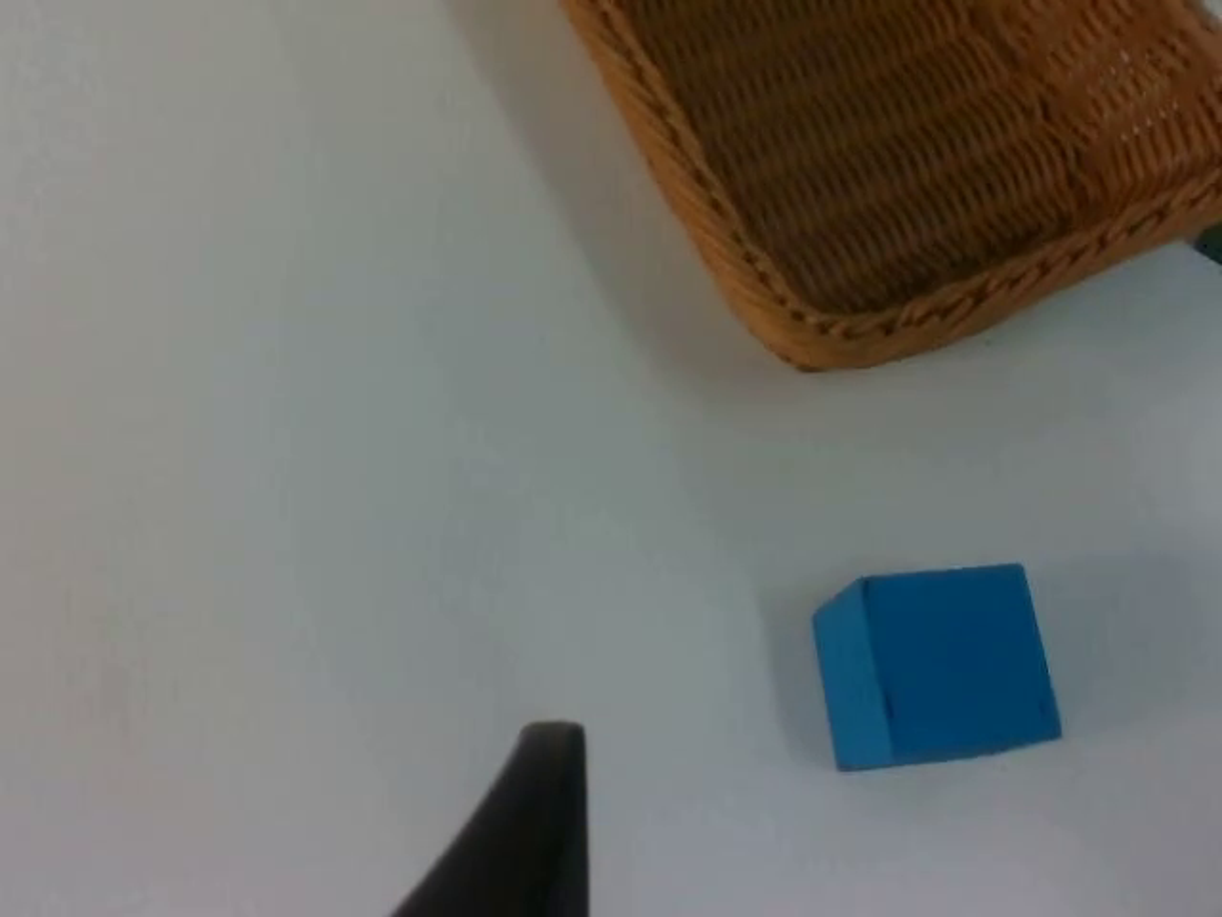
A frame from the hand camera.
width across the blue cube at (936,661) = 64 mm
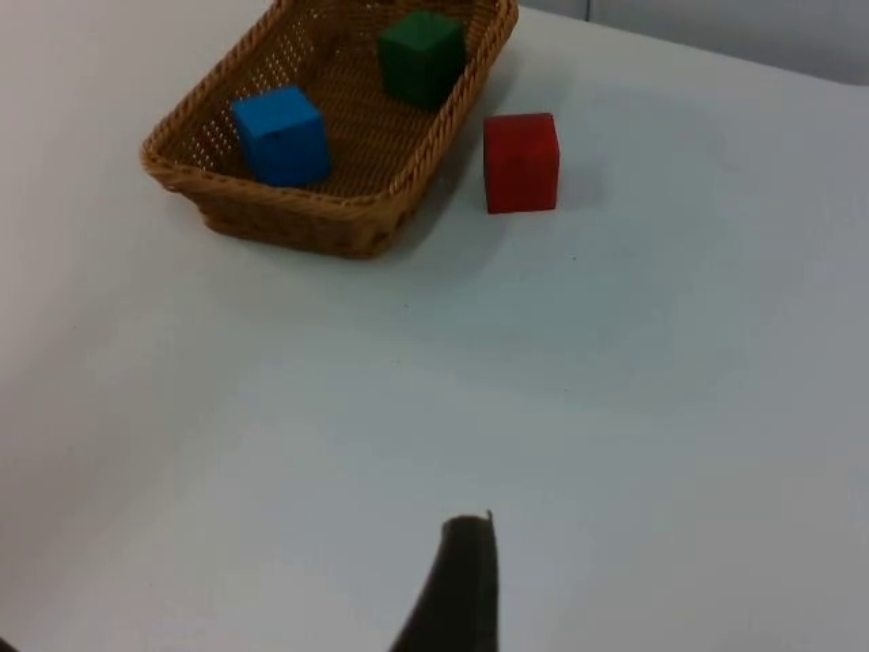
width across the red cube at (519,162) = 50 mm
